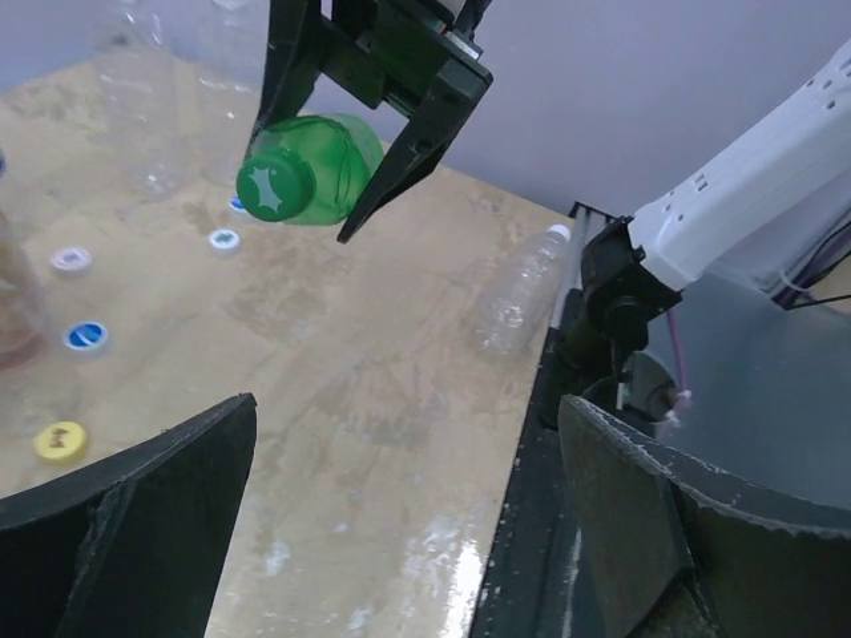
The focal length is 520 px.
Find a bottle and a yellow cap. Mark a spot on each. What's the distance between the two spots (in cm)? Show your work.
Bottle: at (306, 173), depth ≈ 23.3 cm
Yellow cap: at (63, 441), depth ≈ 35.5 cm
Difference in the image plane ≈ 25.0 cm
Depth difference = 35.5 − 23.3 = 12.2 cm
Straight-line distance = √(difference in the image plane² + depth difference²) = √(25.0² + 12.2²) = 27.8 cm
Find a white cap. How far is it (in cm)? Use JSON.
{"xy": [69, 262], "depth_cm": 45.7}
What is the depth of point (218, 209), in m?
0.565
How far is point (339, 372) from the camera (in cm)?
46.2
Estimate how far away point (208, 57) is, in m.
0.779
